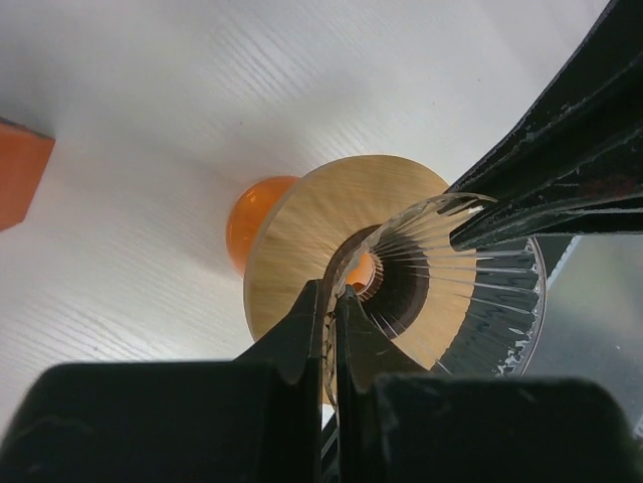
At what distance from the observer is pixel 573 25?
0.384m

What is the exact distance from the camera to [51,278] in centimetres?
24.5

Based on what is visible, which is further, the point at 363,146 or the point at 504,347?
the point at 363,146

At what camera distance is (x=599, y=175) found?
0.093 m

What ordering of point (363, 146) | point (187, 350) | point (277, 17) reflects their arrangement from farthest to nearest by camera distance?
point (363, 146)
point (187, 350)
point (277, 17)

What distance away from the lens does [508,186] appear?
0.115m

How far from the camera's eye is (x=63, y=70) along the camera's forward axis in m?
0.225

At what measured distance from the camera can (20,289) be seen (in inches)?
9.42

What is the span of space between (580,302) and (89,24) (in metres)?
0.558

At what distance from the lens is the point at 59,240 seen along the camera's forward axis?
0.242 m

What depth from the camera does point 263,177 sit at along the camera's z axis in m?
0.288

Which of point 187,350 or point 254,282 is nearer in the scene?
point 254,282

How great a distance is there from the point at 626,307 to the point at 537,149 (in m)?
0.556

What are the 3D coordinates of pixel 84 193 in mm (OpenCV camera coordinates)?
(-151, -30, 243)

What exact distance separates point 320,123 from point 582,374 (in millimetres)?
485

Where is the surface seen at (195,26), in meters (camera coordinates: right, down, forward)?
(-0.084, -0.137, 0.248)

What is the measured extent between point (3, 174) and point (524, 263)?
0.224m

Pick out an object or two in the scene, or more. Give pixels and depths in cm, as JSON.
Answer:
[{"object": "dripper", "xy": [301, 227], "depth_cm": 16.0}, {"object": "ribbed coffee filter", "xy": [487, 287], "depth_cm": 17.8}]
